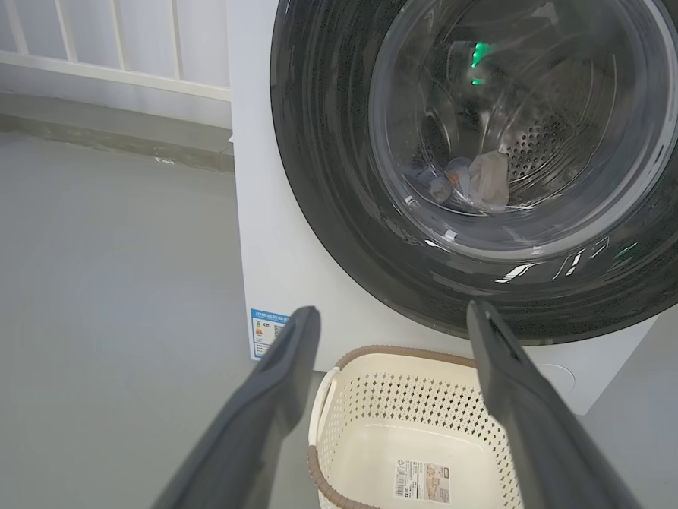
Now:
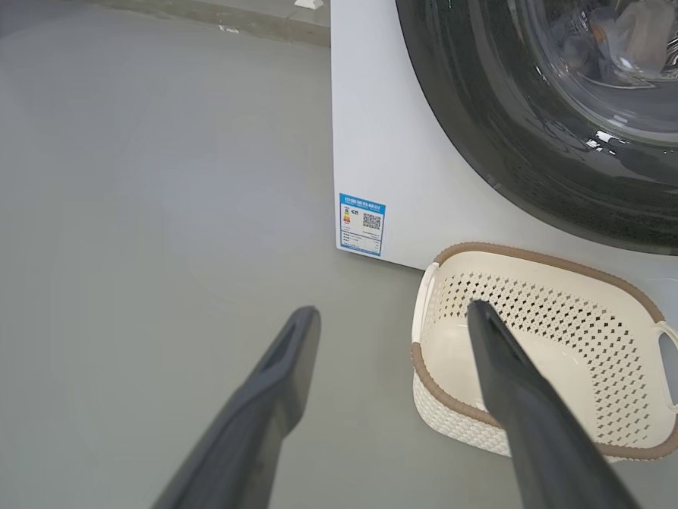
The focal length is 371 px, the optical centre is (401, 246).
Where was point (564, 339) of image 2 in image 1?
[470, 429]
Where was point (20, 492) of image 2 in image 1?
out of view
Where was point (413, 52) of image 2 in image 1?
[303, 198]
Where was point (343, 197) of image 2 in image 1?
[254, 311]
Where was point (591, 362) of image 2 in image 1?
[495, 449]
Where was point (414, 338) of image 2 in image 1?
[311, 441]
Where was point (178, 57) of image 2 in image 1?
[110, 185]
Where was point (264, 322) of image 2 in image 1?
[171, 443]
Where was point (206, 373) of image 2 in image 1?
[103, 503]
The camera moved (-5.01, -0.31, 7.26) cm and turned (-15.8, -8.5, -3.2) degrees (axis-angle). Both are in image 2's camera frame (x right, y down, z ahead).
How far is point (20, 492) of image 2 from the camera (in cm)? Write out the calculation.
In image 1: out of view, so can't triangulate
Depth by eye: about 32.8 cm
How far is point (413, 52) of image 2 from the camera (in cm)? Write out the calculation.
In image 1: (303, 198)
Lens distortion: small
Without the rotation = (303, 198) rotated by (15.8, 8.5, 3.2) degrees = (361, 86)
Shift in x = 361 - 413 = -52 px
Pixels from centre = 361 - 401 = -40 px
Depth = (focal length * move right - pixels from centre * move ahead) / shift = (371 * (-5.01) - (-40) * 7.26) / (-52) = (-1858.71 - (-290.4)) / (-52) = -1568.31 / (-52) = 30.2 cm
